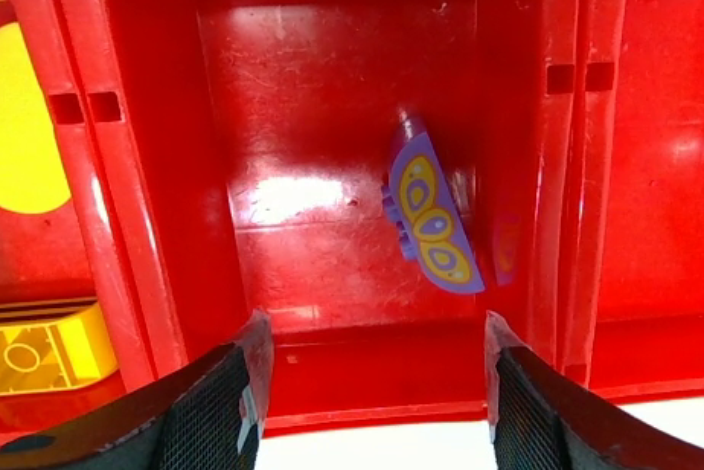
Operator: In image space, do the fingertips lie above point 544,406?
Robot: Yes.
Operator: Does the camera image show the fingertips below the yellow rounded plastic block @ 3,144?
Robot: Yes.
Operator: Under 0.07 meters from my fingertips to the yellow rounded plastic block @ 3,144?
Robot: No.
